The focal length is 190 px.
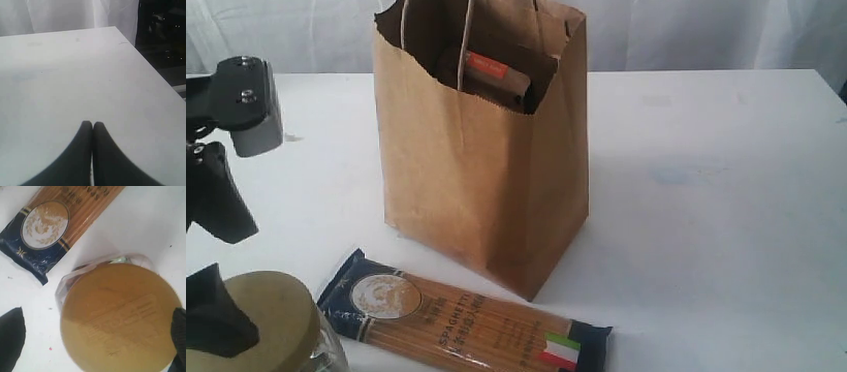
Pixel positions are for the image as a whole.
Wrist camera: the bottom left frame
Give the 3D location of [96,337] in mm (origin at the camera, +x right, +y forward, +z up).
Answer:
(2, 140, -42)

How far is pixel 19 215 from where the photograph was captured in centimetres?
26.4

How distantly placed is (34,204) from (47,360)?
23.6 centimetres

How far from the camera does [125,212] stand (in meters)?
0.285

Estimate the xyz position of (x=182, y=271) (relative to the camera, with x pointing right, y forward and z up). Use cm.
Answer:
(13.7, 29.1, 1.2)

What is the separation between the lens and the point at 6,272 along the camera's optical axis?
0.296m

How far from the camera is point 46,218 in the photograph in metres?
0.259

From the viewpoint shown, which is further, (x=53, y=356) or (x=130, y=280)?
(x=53, y=356)

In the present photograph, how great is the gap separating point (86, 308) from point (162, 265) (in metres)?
0.193

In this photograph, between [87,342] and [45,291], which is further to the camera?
[45,291]

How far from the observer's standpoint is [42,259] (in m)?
0.266

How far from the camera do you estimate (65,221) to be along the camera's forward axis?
0.851 feet

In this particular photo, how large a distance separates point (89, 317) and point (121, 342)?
0.096ft

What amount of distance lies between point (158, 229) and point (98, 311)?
202 millimetres

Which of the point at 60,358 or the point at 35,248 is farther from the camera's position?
the point at 60,358

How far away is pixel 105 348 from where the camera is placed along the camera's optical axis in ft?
0.459

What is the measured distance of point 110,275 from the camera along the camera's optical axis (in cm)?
14.0
